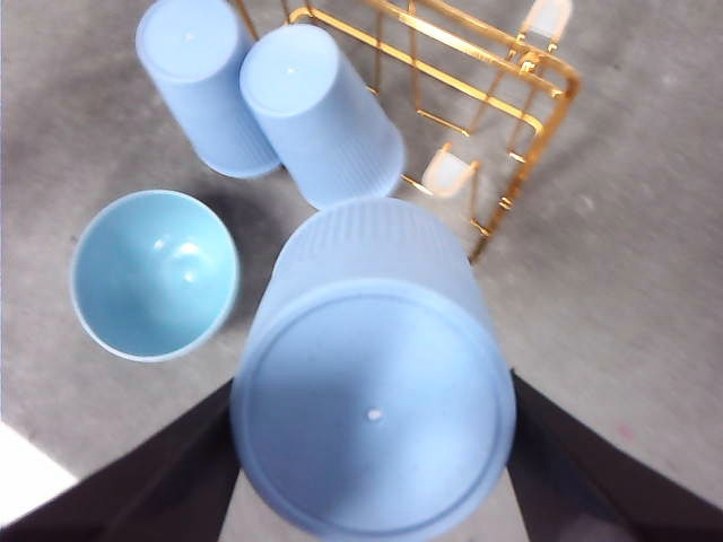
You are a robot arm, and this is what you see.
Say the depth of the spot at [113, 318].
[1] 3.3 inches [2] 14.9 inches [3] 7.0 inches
[2] 14.9 inches
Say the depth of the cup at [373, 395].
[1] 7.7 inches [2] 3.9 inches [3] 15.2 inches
[2] 3.9 inches
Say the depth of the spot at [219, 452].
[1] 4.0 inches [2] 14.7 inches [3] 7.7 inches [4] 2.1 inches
[1] 4.0 inches
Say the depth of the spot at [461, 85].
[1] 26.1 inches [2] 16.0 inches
[2] 16.0 inches
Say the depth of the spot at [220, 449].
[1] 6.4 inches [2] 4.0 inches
[2] 4.0 inches
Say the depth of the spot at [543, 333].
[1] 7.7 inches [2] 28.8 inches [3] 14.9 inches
[3] 14.9 inches
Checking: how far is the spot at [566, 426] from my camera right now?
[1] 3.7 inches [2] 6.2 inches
[1] 3.7 inches
